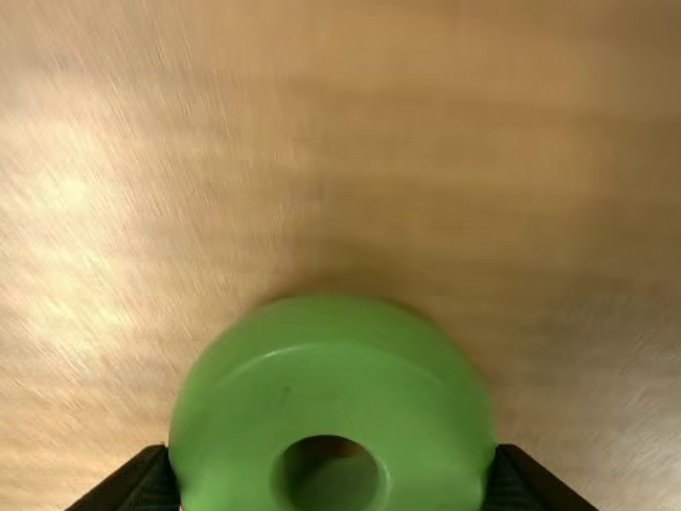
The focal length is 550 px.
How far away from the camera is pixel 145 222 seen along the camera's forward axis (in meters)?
0.100

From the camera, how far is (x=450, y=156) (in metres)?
0.096

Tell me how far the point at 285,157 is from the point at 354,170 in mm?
12

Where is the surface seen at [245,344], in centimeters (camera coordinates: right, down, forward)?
(-1.5, 1.4, 8.5)

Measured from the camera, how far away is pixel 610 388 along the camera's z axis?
0.357 feet

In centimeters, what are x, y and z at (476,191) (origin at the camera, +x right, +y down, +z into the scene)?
(2.4, -1.1, 9.8)

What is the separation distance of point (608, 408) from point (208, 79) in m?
0.099

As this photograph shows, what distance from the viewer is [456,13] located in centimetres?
9.0

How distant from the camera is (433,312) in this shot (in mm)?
104

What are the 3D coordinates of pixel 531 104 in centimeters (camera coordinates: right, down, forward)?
(3.2, -2.6, 9.4)

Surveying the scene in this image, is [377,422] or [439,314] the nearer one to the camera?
[377,422]

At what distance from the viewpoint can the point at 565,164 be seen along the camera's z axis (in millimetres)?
97

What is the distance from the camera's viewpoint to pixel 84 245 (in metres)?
0.101

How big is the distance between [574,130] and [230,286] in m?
0.067

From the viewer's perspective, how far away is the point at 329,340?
82 millimetres

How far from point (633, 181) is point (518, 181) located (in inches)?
0.79

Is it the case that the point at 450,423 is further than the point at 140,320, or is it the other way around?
the point at 140,320

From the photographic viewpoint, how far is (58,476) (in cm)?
11.6

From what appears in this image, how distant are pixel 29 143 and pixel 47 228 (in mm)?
15

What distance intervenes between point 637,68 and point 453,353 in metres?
0.056
